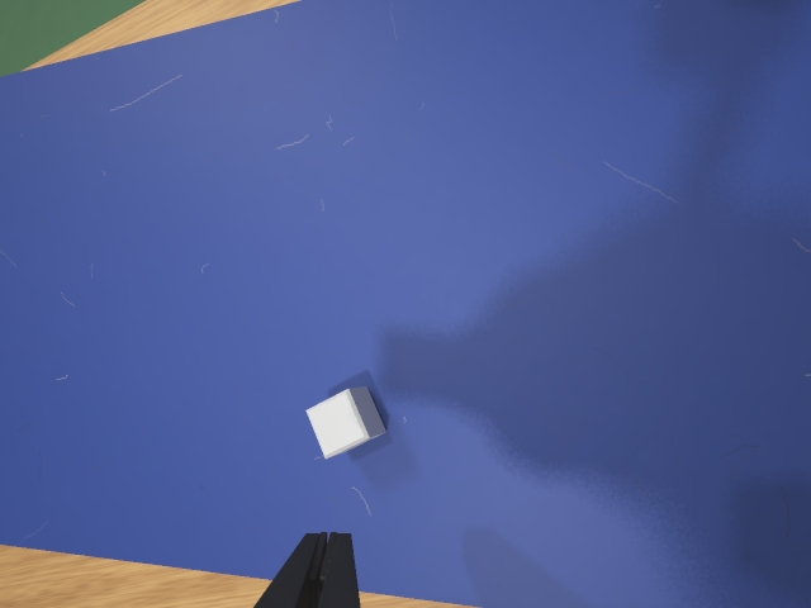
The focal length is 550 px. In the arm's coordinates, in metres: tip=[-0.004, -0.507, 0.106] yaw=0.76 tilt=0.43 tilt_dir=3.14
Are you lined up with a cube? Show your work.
Cube: at (345, 421)
Where the gripper would land: (437, 473)
Gap right in the image ≈ -0.034 m
Gap up in the image ≈ 0.024 m
Image right, in the arm's axes = (cos(yaw), sin(yaw)) = (cos(0.76), sin(0.76)) = (0.725, 0.689)
Image up, in the arm's axes = (-sin(yaw), cos(yaw)) = (-0.689, 0.725)
Move = gap right × image right + gap up × image up = -0.034 × (0.725, 0.689) + 0.024 × (-0.689, 0.725) = (-0.041, -0.006) m
Goal = tip + move = (-0.004, -0.507) + (-0.041, -0.006) = (-0.045, -0.513) m
Distance to move = √((-0.041)² + (-0.006)²) = 0.041 m
Lined up (within 0.02 m)? 0.041 ≥ 0.02, so no
